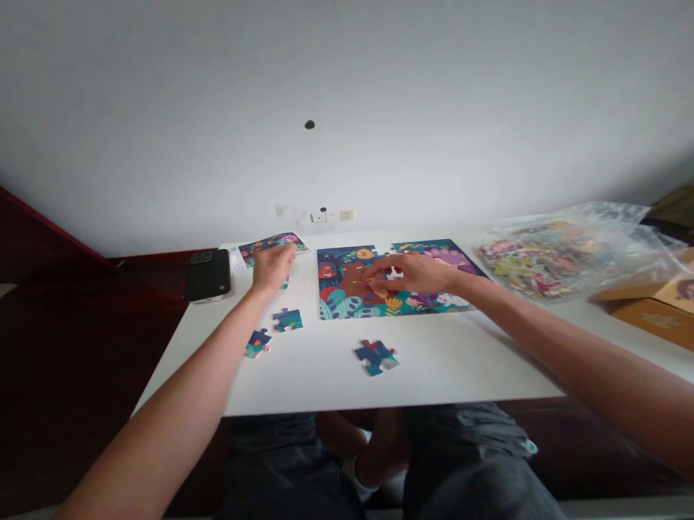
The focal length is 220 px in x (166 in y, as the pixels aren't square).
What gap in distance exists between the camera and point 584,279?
15.55 inches

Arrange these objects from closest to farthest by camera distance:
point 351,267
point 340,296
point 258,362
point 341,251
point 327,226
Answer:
point 258,362, point 340,296, point 351,267, point 341,251, point 327,226

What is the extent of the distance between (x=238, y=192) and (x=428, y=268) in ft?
4.577

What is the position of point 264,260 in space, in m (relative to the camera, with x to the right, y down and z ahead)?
(-0.137, 0.002, 0.352)

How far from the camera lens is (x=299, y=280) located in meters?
0.444

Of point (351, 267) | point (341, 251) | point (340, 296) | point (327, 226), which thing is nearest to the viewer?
point (340, 296)

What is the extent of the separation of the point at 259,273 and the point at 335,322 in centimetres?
16.3

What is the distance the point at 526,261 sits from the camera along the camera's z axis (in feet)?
1.454

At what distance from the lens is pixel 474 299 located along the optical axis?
0.332 m

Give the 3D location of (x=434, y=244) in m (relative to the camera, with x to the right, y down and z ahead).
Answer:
(0.191, -0.045, 0.532)

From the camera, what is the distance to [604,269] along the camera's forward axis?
1.277ft

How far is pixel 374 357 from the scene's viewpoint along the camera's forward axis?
0.320 meters

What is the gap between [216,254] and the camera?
1.524ft

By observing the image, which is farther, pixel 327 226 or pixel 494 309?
pixel 327 226

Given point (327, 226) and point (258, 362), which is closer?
point (258, 362)

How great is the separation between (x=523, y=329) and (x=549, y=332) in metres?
0.023

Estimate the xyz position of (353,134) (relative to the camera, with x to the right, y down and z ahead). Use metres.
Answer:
(0.026, -0.863, 1.174)

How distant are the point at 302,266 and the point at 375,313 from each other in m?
0.198

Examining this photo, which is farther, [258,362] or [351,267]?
[351,267]

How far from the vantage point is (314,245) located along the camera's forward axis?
1530 mm

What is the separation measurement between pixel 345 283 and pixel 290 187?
1096 millimetres

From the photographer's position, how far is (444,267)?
1.146ft

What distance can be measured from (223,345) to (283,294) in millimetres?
163
